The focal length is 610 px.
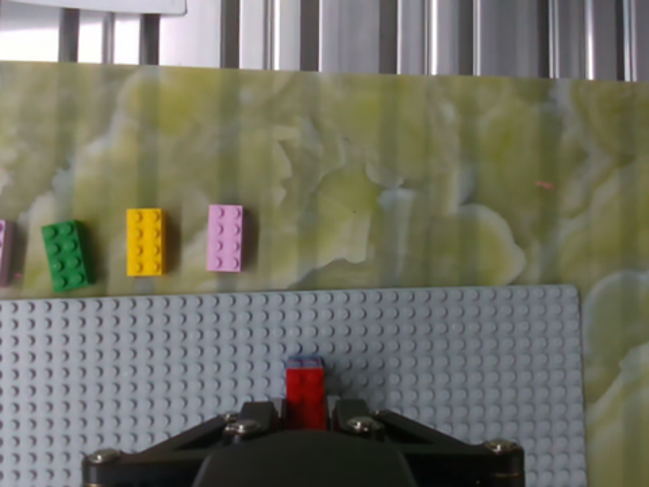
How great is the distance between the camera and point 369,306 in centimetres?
29.5

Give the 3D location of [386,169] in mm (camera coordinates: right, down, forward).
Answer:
(30, -36, 302)

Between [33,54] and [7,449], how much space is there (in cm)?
19.1

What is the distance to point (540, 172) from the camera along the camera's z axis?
0.304 metres

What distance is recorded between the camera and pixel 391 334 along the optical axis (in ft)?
0.970

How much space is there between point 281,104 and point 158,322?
12.2 cm

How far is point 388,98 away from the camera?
303 millimetres

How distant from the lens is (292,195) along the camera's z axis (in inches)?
11.79

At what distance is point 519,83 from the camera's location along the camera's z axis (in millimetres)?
306

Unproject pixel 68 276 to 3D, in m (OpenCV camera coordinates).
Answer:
(-0.119, 0.015, 0.284)

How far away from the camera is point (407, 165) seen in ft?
0.991

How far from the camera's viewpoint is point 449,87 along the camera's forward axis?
0.999ft

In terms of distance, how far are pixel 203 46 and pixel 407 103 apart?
0.105 m

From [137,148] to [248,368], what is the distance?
120 millimetres

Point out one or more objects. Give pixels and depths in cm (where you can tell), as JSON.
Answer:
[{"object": "blue block", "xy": [307, 361]}, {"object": "red block", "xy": [307, 391], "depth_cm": 22.4}]
